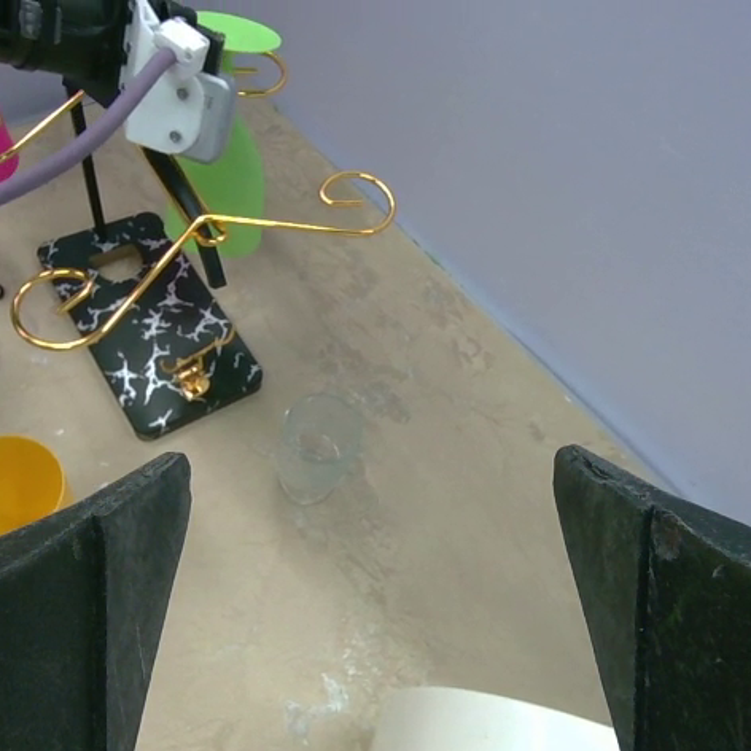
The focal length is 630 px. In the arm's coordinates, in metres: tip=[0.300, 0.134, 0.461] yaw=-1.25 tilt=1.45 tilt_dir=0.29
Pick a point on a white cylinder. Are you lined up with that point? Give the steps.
White cylinder: pixel (431, 724)
Where the gripper would land if lowered vertically: (261, 682)
Error right in the image ≈ 0.088 m
Error up in the image ≈ -0.042 m
Image right, in the arm's axes = (cos(yaw), sin(yaw)) = (cos(-1.25), sin(-1.25)) = (0.315, -0.949)
Image up, in the arm's axes = (-sin(yaw), cos(yaw)) = (0.949, 0.315)
Move = error right * image right + error up * image up = 0.088 * (0.315, -0.949) + (-0.042) * (0.949, 0.315) = (-0.012, -0.097) m
New position = tip + move = (0.300, 0.134) + (-0.012, -0.097) = (0.288, 0.037) m
Distance to move = sqrt((-0.012)^2 + (-0.097)^2) = 0.098 m
Lined up (within 0.02 m)? 0.098 >= 0.02, so no
